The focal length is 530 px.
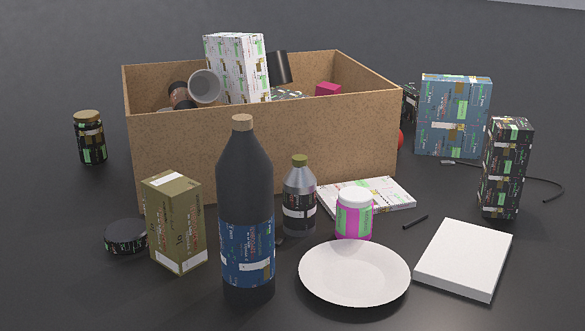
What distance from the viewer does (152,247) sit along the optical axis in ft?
3.144

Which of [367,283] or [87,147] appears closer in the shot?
[367,283]

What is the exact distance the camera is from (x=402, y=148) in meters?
1.433

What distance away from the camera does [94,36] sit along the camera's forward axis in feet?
8.940

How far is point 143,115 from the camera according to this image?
1.033 m

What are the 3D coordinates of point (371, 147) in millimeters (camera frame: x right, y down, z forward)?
(184, -41, 1227)

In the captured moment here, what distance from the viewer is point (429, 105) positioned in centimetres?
133.5

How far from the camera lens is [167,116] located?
41.31 inches

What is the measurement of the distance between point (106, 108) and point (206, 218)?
811 millimetres

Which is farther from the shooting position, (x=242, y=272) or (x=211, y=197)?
(x=211, y=197)

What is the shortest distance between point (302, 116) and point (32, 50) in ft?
6.059

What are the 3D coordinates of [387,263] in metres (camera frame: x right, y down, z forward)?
(0.170, 0.175, 0.944)

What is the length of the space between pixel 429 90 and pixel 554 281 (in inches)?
22.44

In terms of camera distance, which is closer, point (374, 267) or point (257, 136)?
point (374, 267)

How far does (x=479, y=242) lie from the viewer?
0.986 meters

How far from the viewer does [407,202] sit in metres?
1.137

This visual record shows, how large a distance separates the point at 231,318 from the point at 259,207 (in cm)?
19.1

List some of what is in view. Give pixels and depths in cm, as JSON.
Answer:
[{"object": "cup", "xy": [204, 86], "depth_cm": 134.3}, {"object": "bottle", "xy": [245, 217], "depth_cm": 78.1}, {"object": "jar", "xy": [354, 214], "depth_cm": 97.8}, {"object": "box", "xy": [239, 66], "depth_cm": 124.3}]
